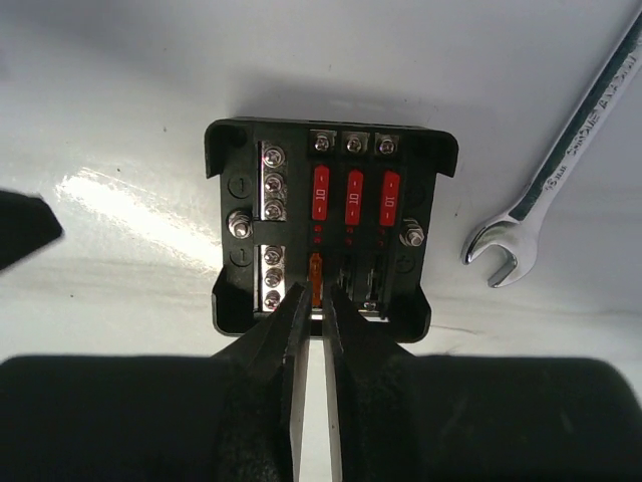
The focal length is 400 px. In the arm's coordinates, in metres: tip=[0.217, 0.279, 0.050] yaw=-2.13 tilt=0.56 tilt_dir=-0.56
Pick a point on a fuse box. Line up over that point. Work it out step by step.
Fuse box: at (326, 201)
Spot straight below the gripper: (309, 283)
Offset right in the picture ≈ 0.006 m
Offset up in the picture ≈ 0.033 m
Picture right, in the arm's axes = (cos(yaw), sin(yaw)) = (cos(-2.13), sin(-2.13)) = (-0.531, -0.848)
Picture up, in the arm's axes = (-sin(yaw), cos(yaw)) = (0.848, -0.531)
Move = offset right · picture right + offset up · picture up = 0.006 · (-0.531, -0.848) + 0.033 · (0.848, -0.531) = (0.025, -0.023) m
New position = tip + move = (0.217, 0.279) + (0.025, -0.023) = (0.242, 0.256) m
Distance to move = √(0.025² + (-0.023)²) = 0.034 m
Lined up already (within 0.02 m)? 0.034 ≥ 0.02, so no
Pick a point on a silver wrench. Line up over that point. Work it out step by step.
Silver wrench: at (514, 230)
Spot straight below the gripper: (309, 283)
Offset right in the picture ≈ 0.090 m
Offset up in the picture ≈ 0.014 m
Picture right, in the arm's axes = (cos(yaw), sin(yaw)) = (cos(-2.13), sin(-2.13)) = (-0.531, -0.848)
Picture up, in the arm's axes = (-sin(yaw), cos(yaw)) = (0.848, -0.531)
Move = offset right · picture right + offset up · picture up = 0.090 · (-0.531, -0.848) + 0.014 · (0.848, -0.531) = (-0.036, -0.084) m
New position = tip + move = (0.217, 0.279) + (-0.036, -0.084) = (0.181, 0.195) m
Distance to move = √((-0.036)² + (-0.084)²) = 0.091 m
Lined up already (within 0.02 m)? 0.091 ≥ 0.02, so no
